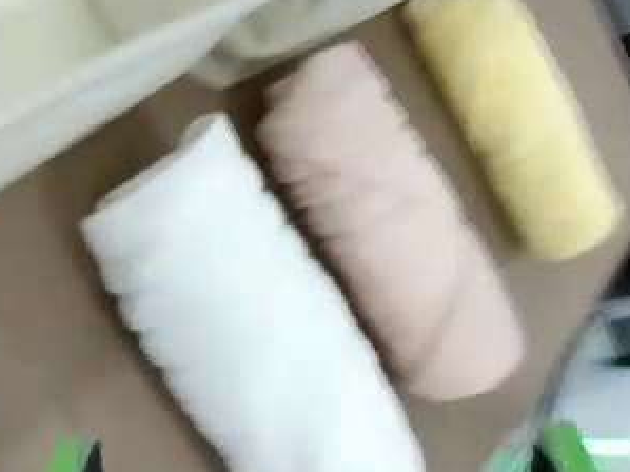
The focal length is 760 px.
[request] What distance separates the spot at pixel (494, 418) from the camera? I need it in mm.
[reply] 533 mm
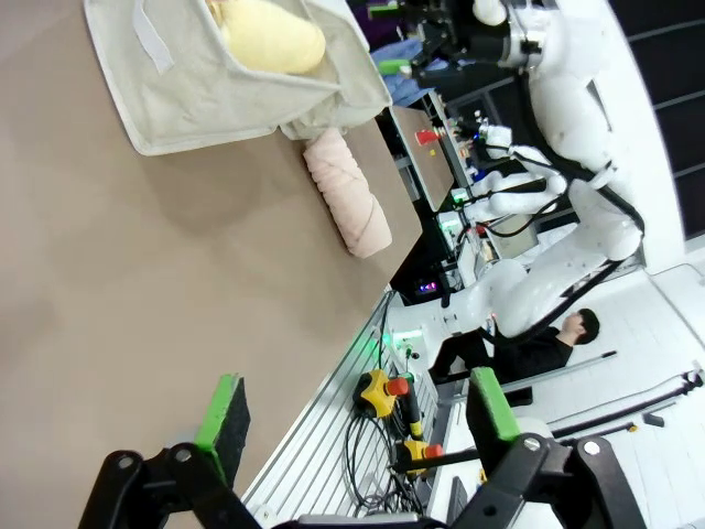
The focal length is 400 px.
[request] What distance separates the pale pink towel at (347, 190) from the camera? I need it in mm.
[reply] 624 mm
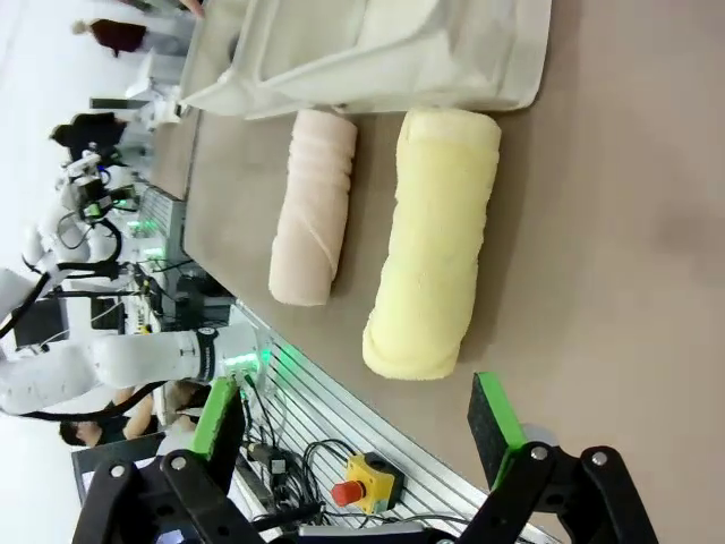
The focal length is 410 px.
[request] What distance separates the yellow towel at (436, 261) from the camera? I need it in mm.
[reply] 298 mm
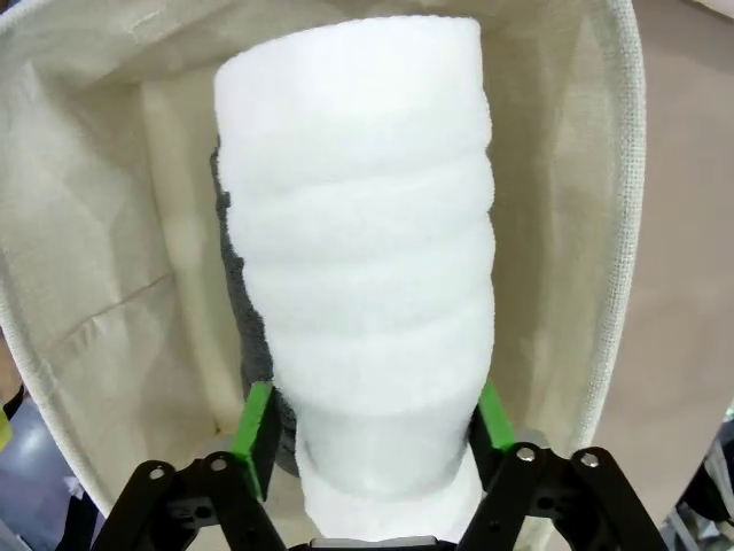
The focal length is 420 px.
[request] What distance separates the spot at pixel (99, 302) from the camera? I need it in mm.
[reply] 175 mm
